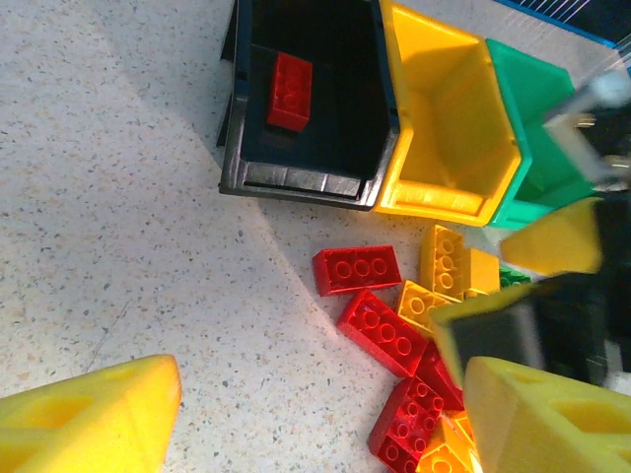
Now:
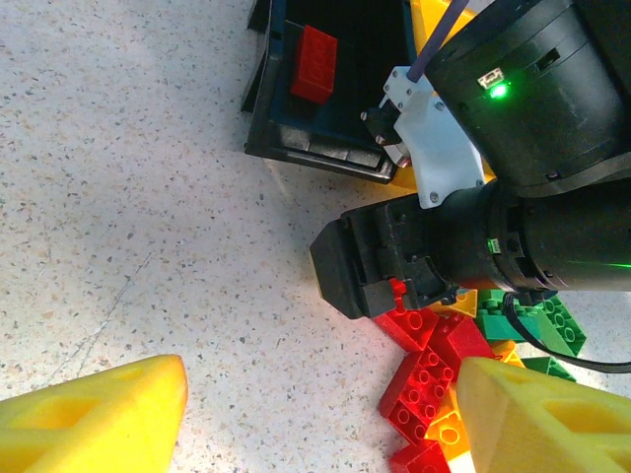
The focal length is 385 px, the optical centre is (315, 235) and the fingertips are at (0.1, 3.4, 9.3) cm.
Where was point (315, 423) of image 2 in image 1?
[302, 463]
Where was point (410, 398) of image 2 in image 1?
[399, 433]
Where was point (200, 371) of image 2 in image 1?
[183, 420]
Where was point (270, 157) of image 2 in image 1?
[246, 194]
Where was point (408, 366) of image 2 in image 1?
[398, 395]
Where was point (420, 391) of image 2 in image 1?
[409, 425]
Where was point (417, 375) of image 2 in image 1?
[406, 408]
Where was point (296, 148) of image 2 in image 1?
[271, 184]
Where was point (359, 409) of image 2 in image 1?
[348, 445]
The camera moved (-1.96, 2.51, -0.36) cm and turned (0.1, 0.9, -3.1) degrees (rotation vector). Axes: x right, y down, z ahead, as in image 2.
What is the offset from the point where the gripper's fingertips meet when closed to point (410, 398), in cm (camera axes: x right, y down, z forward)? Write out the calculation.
Same point in image 1: (399, 433)
Lens distortion: small
With the camera's turn undone = (399, 433) rotated by (-0.1, -0.9, 3.1) degrees = (382, 437)
Parallax in y = 437 - 398 = 39 px
Pixels from centre = 437 - 235 = 202 px
Depth = (focal length * move down - pixels from centre * move ahead) / parallax = (385 * 2.51 - 202 * (-0.36)) / 39 = (966.35 - (-72.72)) / 39 = 1039.07 / 39 = 26.6 cm
Right of the camera = (x - centre x) * depth / focal length = (410 - 315) * 26.6 / 385 = 6.6 cm
Down from the camera = (y - centre y) * depth / focal length = (398 - 235) * 26.6 / 385 = 11.3 cm
From the fingertips = (right, down, depth) - fingertips = (6.6, 11.3, 26.6) - (0.1, 3.4, 9.3) = (6.5, 7.9, 17.3) cm
Between the fingers? no
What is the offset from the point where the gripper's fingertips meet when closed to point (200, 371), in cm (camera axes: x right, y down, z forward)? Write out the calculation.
Same point in image 1: (183, 420)
Lens distortion: small
With the camera's turn undone = (183, 420) rotated by (-0.1, -0.9, 3.1) degrees = (166, 414)
Parallax in y = 414 - 371 = 43 px
Pixels from centre = 414 - 235 = 179 px
Depth = (focal length * move down - pixels from centre * move ahead) / parallax = (385 * 2.51 - 179 * (-0.36)) / 43 = (966.35 - (-64.44)) / 43 = 1030.79 / 43 = 24.0 cm
Right of the camera = (x - centre x) * depth / focal length = (200 - 315) * 24.0 / 385 = -7.2 cm
Down from the camera = (y - centre y) * depth / focal length = (371 - 235) * 24.0 / 385 = 8.5 cm
From the fingertips = (right, down, depth) - fingertips = (-7.2, 8.5, 24.0) - (0.1, 3.4, 9.3) = (-7.3, 5.1, 14.7) cm
Between the fingers? no
